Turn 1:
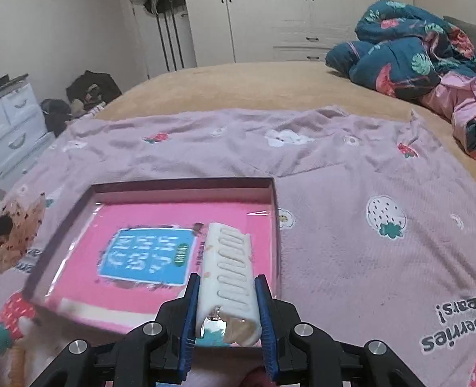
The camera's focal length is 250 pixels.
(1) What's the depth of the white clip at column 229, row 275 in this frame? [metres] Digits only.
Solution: 0.105
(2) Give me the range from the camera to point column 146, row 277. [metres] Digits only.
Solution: 0.262
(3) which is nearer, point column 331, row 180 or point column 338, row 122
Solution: point column 331, row 180
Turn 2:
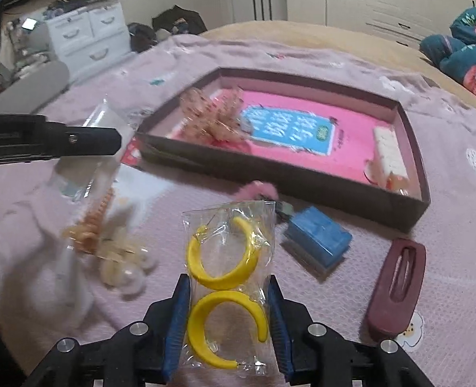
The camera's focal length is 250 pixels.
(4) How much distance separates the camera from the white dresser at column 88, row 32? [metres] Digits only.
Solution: 0.996
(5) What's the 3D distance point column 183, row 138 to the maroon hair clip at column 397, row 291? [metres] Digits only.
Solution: 0.249
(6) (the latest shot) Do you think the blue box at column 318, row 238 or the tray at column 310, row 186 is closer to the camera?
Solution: blue box
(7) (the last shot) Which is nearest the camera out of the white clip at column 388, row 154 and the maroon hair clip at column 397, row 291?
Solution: maroon hair clip
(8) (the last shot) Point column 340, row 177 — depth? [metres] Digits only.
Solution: 0.183
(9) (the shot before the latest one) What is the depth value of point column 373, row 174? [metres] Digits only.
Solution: 0.361
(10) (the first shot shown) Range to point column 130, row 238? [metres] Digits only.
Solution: 0.310
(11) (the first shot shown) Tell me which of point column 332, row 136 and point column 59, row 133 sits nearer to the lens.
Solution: point column 332, row 136
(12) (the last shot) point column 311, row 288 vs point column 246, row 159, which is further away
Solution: point column 246, row 159
